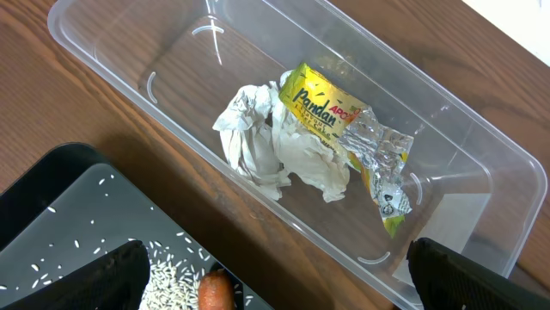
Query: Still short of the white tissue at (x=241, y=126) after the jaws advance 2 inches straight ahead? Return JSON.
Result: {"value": true}
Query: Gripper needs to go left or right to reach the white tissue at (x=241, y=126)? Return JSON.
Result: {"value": "left"}
